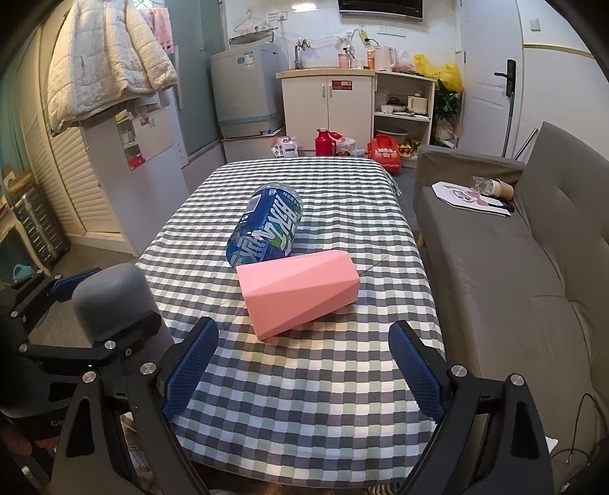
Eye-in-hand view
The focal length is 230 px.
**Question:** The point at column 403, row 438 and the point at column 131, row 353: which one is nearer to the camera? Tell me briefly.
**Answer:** Should be the point at column 131, row 353.

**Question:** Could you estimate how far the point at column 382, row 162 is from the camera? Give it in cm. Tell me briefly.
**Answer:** Approximately 155.4 cm.

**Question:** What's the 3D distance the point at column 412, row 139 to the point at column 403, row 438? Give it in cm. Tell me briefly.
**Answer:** Approximately 215.1 cm.

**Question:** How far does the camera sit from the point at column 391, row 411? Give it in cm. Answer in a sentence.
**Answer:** That's 14.3 cm.

